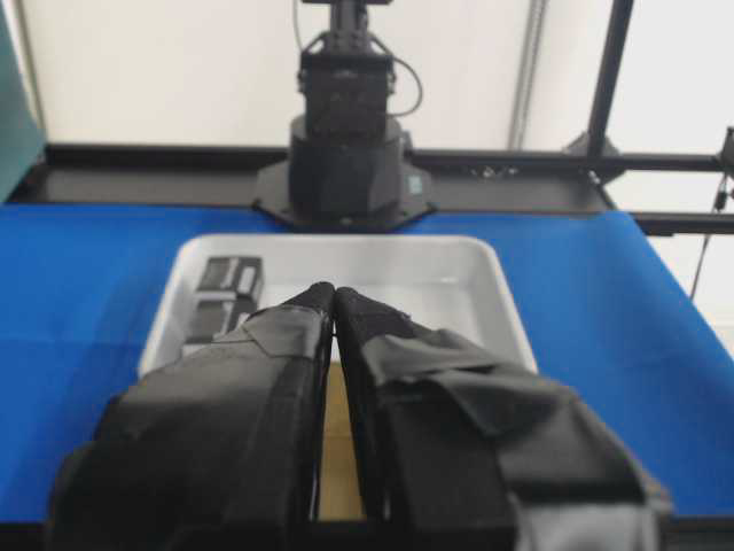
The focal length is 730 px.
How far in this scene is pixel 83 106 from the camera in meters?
1.346

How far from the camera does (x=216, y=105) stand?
1345 mm

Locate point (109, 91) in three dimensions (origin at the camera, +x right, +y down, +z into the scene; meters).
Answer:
(-0.446, -0.328, 1.330)

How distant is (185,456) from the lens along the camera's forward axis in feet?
0.193

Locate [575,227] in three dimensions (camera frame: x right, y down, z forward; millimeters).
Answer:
(240, -47, 791)

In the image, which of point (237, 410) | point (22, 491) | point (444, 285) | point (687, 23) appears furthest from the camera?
point (687, 23)

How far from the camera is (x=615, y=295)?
26.53 inches

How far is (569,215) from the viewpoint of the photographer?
2.707ft

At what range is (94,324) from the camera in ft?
2.024

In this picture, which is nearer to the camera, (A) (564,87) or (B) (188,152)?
(B) (188,152)

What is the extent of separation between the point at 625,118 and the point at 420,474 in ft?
4.655

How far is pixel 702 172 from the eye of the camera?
38.22 inches

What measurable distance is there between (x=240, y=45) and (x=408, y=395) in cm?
129.4

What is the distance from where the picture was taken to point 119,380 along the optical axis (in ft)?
1.829

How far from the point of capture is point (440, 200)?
0.846 m

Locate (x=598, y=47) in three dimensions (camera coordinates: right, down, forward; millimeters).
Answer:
(432, -395, 1287)

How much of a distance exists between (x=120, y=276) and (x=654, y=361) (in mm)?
478

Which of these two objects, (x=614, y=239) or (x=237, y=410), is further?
(x=614, y=239)

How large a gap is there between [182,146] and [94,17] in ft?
1.606

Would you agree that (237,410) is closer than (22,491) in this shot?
Yes

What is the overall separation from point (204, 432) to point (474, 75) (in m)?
1.322

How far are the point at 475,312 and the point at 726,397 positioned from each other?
8.18 inches

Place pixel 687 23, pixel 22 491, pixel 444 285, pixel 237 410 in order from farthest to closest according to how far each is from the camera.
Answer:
pixel 687 23 → pixel 444 285 → pixel 22 491 → pixel 237 410
